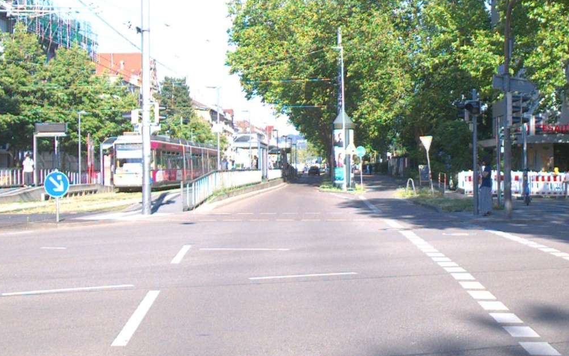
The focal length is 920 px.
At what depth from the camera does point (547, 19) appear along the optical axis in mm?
40806

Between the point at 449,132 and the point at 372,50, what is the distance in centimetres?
808

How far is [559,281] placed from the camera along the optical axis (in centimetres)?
1100

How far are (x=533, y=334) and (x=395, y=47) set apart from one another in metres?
54.6

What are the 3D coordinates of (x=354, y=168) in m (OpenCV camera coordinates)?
(4.78, -0.59, 62.79)

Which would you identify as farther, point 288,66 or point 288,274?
point 288,66

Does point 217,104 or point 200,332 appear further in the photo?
point 217,104

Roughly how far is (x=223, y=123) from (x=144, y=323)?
32.3m

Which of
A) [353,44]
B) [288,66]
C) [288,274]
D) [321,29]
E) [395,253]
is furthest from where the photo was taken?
[288,66]

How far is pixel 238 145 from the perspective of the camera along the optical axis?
63434 millimetres

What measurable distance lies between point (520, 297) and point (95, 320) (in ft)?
14.8

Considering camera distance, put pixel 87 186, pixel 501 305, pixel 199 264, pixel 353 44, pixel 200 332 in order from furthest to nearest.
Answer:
pixel 353 44, pixel 87 186, pixel 199 264, pixel 501 305, pixel 200 332

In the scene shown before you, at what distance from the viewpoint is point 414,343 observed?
7502mm

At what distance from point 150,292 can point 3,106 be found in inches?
2759

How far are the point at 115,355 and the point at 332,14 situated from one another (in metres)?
63.1

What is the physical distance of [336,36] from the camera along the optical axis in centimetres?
7207

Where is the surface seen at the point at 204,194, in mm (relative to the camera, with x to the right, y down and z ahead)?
(-2920, 569, 33730)

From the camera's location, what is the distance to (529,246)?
15.3 m

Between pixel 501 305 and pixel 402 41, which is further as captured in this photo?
pixel 402 41

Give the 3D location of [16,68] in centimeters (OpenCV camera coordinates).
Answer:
(-2188, -850, 7619)

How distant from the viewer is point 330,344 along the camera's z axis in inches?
295

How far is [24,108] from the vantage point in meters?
76.1

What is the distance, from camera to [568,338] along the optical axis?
25.4 ft
